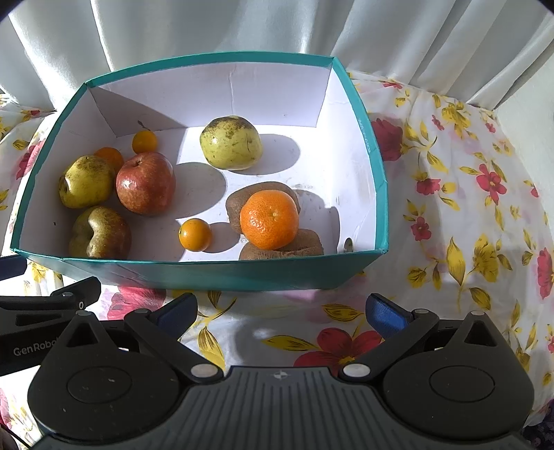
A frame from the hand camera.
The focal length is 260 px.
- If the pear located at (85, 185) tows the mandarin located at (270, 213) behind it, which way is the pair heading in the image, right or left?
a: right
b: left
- b
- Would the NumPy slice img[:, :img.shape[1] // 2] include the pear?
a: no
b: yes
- b
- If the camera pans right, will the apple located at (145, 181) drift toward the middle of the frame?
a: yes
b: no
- b
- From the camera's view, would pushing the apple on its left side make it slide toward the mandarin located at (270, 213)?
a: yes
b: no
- a
